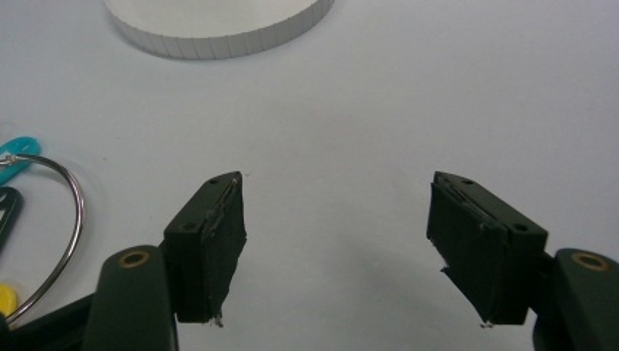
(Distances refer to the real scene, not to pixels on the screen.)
As the crow flies, pixel 559,163 to pixel 253,334 is 16.3 cm.
The estimated depth of pixel 253,334 from the camera is 11.9 cm.
A straight line from pixel 454,208 to pixel 375,258 would be 5.6 cm long.
Of pixel 554,326 and pixel 406,21, the more remote from the camera is pixel 406,21.
A string stretched from pixel 554,326 to pixel 279,95 would measure 15.5 cm.
Relative to the camera, pixel 375,258 is deeper than pixel 454,208 by 4.9 cm.
Pixel 279,95 lies at roughly 18.1 cm from the camera.
